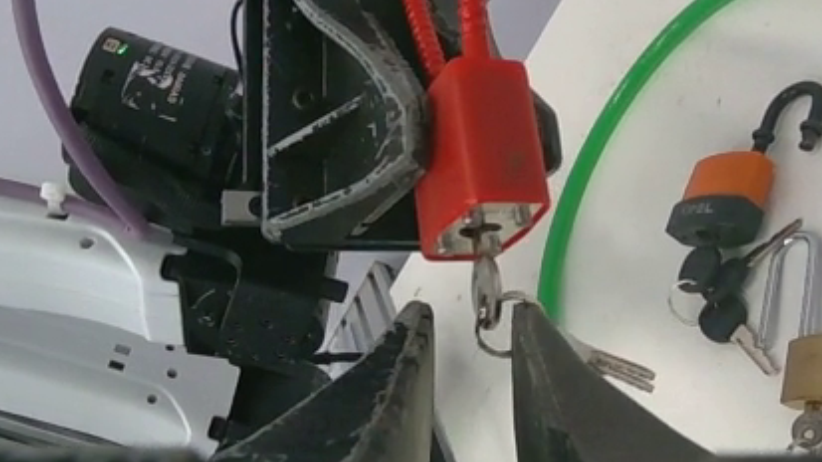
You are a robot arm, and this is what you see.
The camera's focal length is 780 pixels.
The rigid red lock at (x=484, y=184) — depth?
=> ~0.138 m
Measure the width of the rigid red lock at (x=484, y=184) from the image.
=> ~0.022 m
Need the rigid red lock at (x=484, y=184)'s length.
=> ~0.035 m
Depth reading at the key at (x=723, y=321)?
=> ~0.343 m
